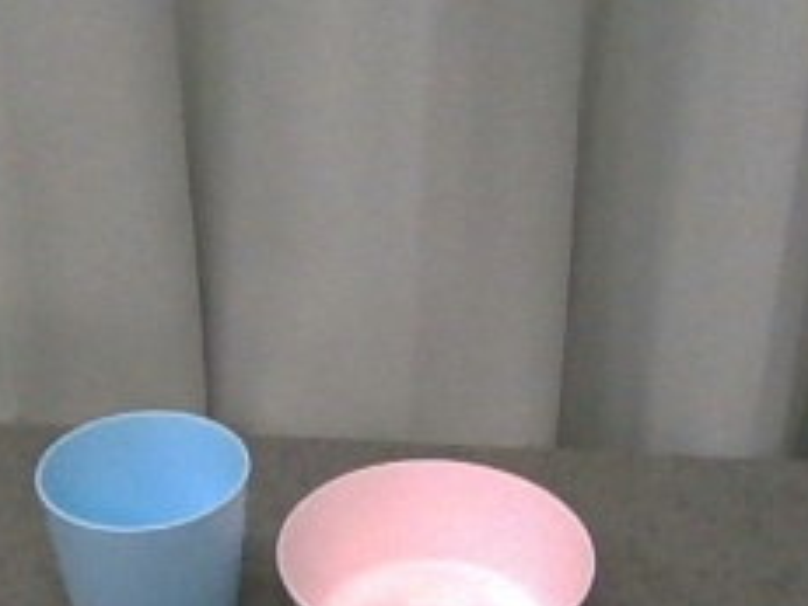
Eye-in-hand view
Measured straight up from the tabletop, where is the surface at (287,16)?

202 millimeters.

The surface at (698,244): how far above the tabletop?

102 millimeters.

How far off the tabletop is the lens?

357 millimeters.

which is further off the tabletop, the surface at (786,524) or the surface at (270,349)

The surface at (270,349).

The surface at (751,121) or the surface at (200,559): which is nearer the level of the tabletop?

The surface at (200,559).

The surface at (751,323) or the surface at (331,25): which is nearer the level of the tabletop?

The surface at (751,323).

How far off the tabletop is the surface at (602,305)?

61 millimeters.

